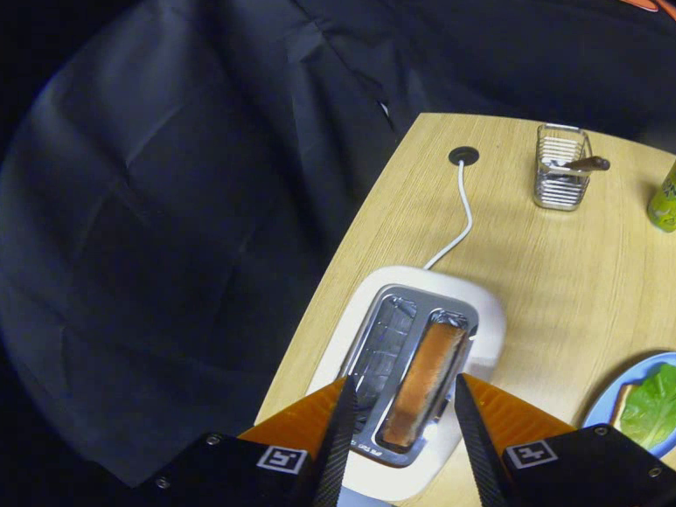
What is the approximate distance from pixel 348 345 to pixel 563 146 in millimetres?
399

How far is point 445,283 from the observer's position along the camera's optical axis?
187mm

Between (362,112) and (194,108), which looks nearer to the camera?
(194,108)

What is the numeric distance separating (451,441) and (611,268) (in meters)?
0.33

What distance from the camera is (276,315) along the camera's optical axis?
0.86m

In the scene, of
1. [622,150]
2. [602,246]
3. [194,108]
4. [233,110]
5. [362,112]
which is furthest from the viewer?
[362,112]

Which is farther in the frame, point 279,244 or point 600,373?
point 279,244

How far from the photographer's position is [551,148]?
29.5 cm

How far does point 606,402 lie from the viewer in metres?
0.16

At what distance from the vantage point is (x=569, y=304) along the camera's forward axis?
26.1 cm

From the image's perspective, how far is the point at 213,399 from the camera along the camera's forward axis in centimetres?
68.8

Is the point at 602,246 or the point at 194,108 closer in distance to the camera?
the point at 602,246

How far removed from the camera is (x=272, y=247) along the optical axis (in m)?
0.82

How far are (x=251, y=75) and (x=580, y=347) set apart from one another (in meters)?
0.92

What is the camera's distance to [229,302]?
0.74m

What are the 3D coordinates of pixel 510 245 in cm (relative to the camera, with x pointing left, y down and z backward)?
(-23.3, -1.5, -34.1)

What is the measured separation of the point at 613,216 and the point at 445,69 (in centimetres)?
61.7

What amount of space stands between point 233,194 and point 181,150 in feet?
0.65

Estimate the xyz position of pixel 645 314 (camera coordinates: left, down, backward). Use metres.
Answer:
(-0.372, 0.086, -0.190)

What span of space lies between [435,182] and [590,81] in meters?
0.44

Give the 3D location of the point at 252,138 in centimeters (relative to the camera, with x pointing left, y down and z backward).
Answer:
(24.2, -34.2, -68.3)

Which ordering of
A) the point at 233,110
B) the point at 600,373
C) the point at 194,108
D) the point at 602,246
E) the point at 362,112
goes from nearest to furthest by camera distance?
1. the point at 600,373
2. the point at 602,246
3. the point at 194,108
4. the point at 233,110
5. the point at 362,112

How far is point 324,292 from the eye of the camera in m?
0.46
